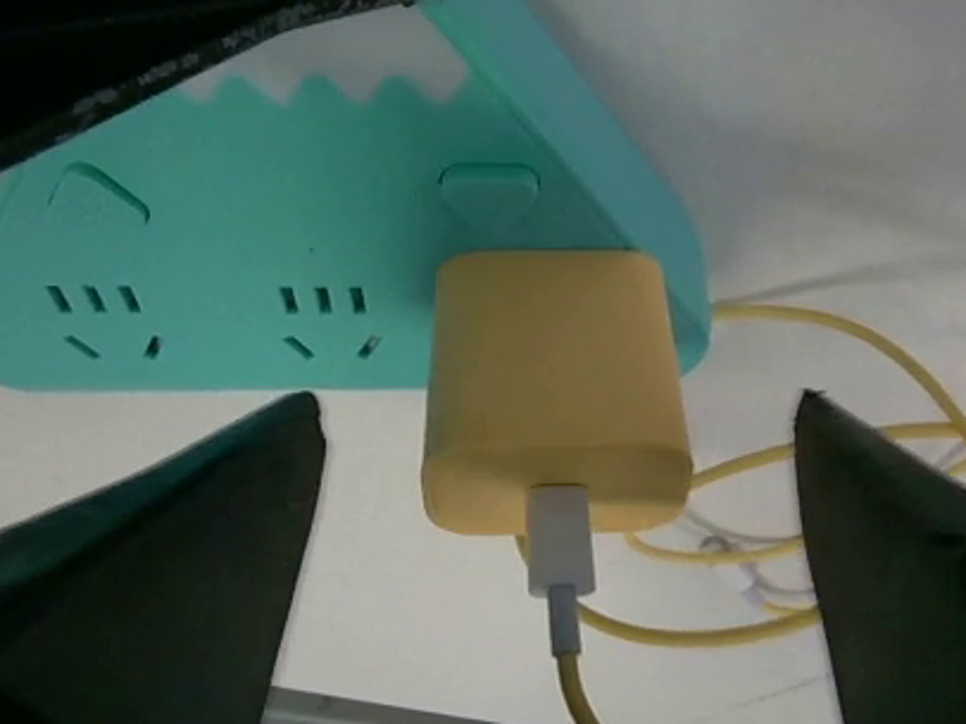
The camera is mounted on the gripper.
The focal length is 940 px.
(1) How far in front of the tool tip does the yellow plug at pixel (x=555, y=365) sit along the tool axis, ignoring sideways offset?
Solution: 6 mm
